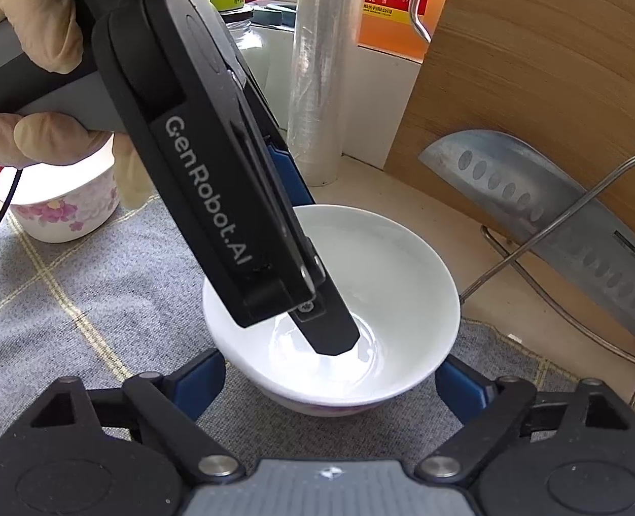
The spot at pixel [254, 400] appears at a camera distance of 174 mm.
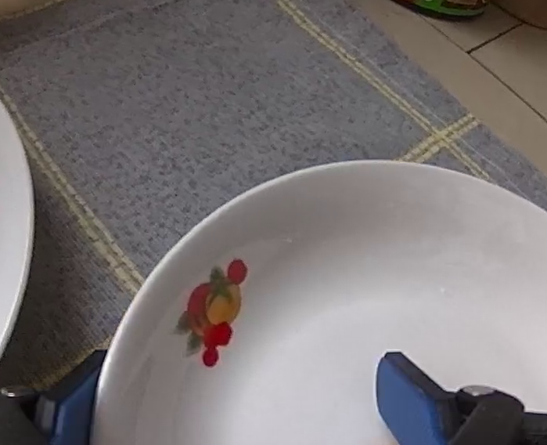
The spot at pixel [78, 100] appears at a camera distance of 216 mm.
